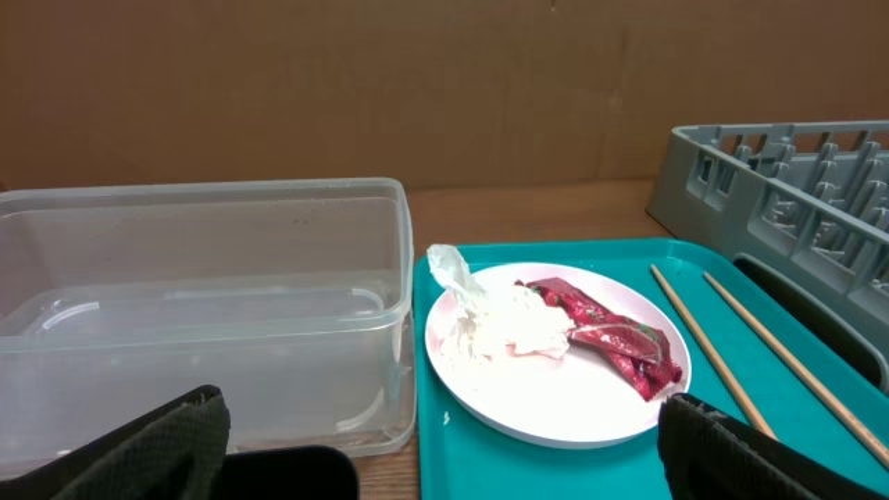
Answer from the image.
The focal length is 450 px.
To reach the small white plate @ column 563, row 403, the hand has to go right.
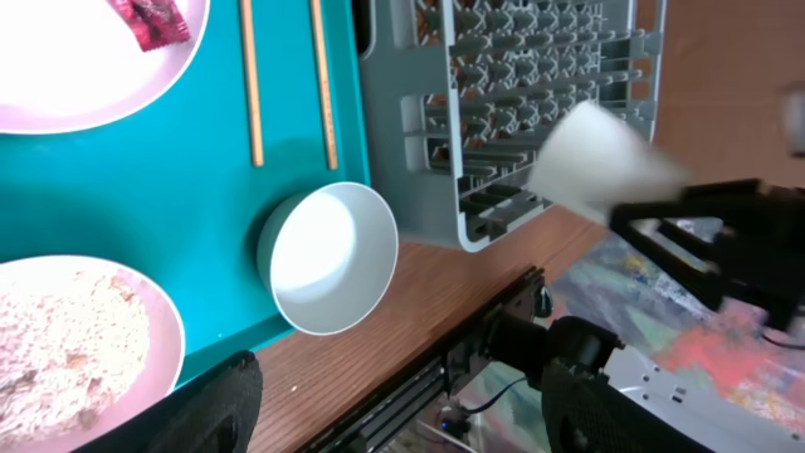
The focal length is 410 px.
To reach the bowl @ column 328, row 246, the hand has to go left.
